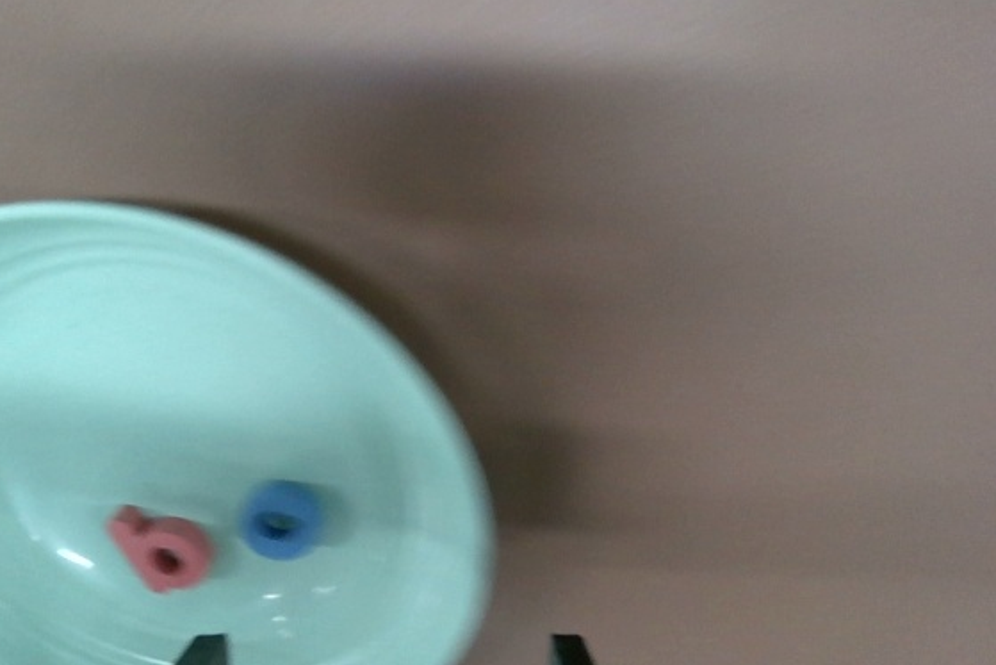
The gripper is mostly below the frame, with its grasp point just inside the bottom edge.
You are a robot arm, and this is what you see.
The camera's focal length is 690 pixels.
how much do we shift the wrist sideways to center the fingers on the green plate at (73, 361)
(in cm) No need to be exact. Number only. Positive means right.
-9

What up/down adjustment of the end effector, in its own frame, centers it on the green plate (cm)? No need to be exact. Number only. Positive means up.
7

